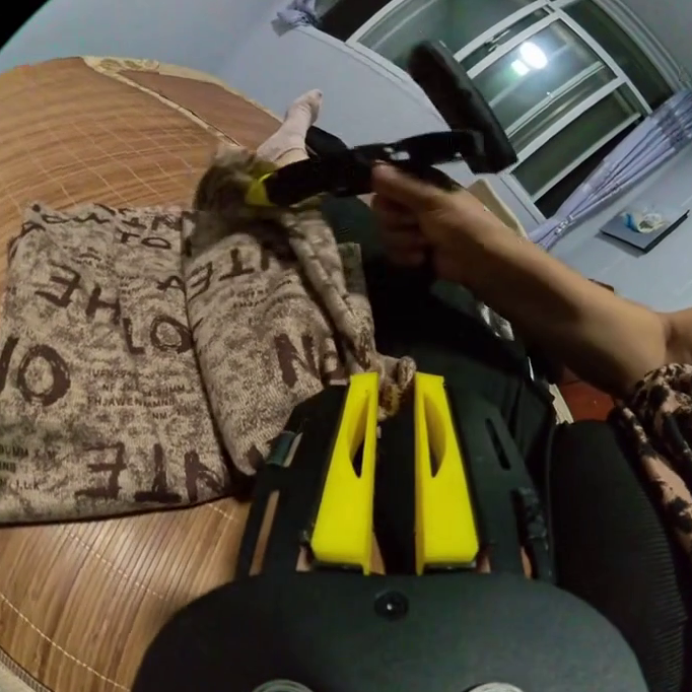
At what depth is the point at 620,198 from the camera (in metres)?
1.442

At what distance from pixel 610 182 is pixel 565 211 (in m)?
0.503

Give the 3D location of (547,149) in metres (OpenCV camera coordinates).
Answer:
(1.643, -1.805, 1.778)

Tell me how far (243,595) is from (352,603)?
2.4 cm

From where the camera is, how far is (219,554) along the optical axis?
0.162 m

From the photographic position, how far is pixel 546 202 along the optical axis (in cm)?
193.7

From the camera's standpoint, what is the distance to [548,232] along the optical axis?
1.871 m

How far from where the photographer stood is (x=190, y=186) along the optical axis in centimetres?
43.7

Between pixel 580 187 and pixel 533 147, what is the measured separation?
1.804 ft

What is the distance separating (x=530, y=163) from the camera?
6.210 feet

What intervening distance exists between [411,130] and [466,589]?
2.520 meters

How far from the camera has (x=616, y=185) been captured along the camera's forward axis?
1.399 m

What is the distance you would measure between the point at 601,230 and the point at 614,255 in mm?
396

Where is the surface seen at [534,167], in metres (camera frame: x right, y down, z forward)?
(1.543, -1.626, 1.891)

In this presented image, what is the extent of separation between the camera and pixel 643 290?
1.024 m

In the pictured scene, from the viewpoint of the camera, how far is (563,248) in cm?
187.5

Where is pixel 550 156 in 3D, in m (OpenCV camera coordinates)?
(1.675, -1.743, 1.791)
